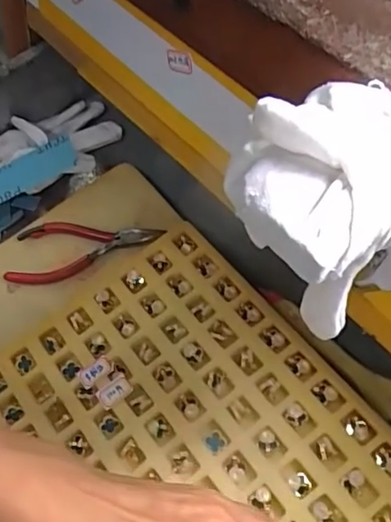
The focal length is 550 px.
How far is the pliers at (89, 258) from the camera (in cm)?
45.9
